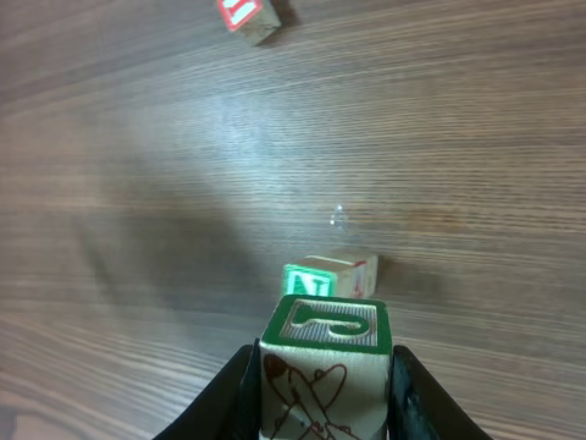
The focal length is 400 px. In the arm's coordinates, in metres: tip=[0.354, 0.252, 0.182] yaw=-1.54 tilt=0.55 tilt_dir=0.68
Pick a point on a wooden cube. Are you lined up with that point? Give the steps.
Wooden cube: pixel (325, 346)
Spot straight below the gripper: (325, 364)
Error right in the picture ≈ 0.003 m
Error up in the picture ≈ 0.007 m
Picture right, in the arm's axes = (cos(yaw), sin(yaw)) = (cos(-1.54), sin(-1.54)) = (0.031, -1.000)
Picture up, in the arm's axes = (-sin(yaw), cos(yaw)) = (1.000, 0.031)
Move = error right * picture right + error up * picture up = 0.003 * (0.031, -1.000) + 0.007 * (1.000, 0.031) = (0.007, -0.003) m
New position = tip + move = (0.354, 0.252) + (0.007, -0.003) = (0.361, 0.249) m
Length of the move = sqrt(0.007^2 + (-0.003)^2) = 0.008 m
Lined up (within 0.02 m)? 0.008 < 0.02, so yes
